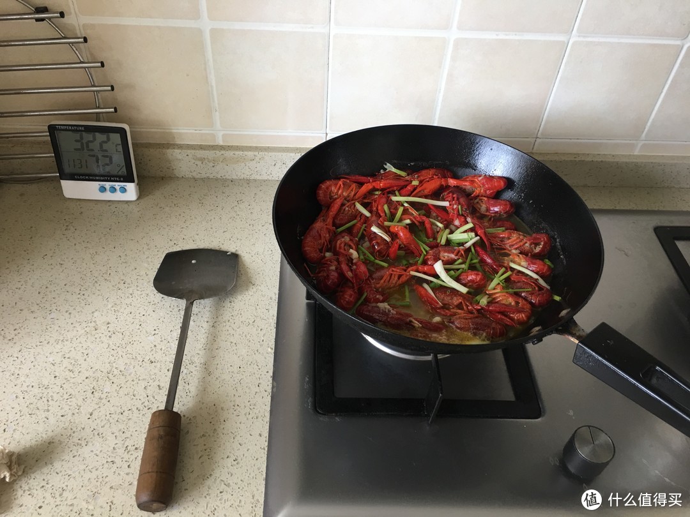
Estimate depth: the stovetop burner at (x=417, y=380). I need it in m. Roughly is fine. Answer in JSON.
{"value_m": 0.67}

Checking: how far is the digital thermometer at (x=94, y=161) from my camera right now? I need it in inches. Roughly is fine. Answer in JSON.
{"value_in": 32}

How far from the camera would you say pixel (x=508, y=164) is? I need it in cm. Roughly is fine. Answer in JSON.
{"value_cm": 79}

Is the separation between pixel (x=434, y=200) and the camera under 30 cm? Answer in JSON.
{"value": false}

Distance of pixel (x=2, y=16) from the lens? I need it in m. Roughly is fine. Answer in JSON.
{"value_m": 0.71}

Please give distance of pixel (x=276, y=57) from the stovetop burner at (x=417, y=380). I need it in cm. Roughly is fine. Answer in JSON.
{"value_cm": 40}

